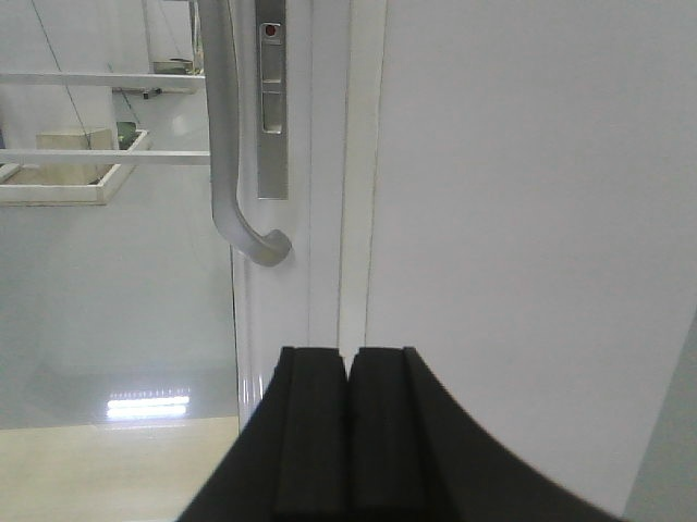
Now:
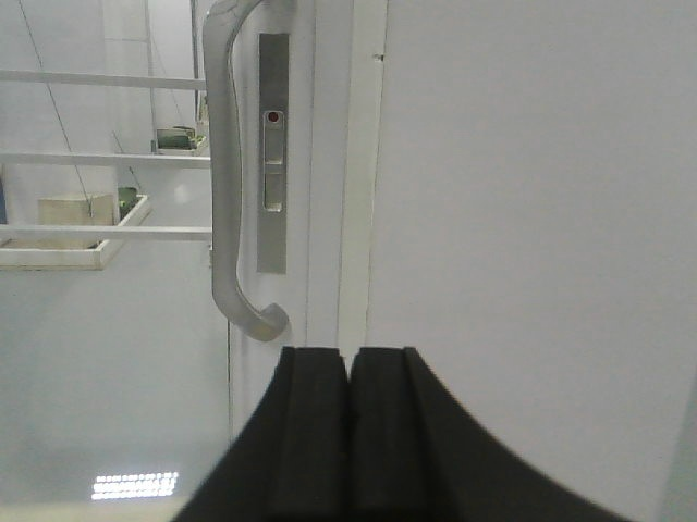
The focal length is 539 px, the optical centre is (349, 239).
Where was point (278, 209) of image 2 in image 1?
[278, 131]
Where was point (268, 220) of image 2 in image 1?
[268, 142]
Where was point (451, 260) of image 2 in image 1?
[457, 184]
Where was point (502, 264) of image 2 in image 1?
[509, 188]
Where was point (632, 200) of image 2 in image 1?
[646, 120]
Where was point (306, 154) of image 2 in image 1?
[306, 72]
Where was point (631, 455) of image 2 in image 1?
[630, 376]
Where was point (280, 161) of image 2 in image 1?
[279, 79]
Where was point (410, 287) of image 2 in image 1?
[414, 213]
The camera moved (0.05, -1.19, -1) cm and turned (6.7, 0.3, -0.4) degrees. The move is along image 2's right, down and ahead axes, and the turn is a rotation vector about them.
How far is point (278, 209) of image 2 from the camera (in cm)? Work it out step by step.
In image 1: (278, 131)
Lens distortion: small
Corrected for the turn = (278, 131) rotated by (-6.7, -0.3, 0.4) degrees = (277, 195)
Parallax in y = 195 - 209 = -14 px
Pixels from centre = 195 - 239 = -44 px
Depth = (focal length × move down - pixels from centre × move ahead) / parallax = (539 × (-1.19) - (-44) × (-1)) / (-14) = (-641.41 - 44) / (-14) = -685.41 / (-14) = 49.0 cm
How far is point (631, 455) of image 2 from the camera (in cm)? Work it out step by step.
In image 1: (630, 376)
Lens distortion: small
Corrected for the turn = (630, 376) rotated by (-6.7, -0.3, 0.4) degrees = (636, 447)
Parallax in y = 447 - 455 = -8 px, too small to triangulate
Estimated depth ≈ 64.7 cm
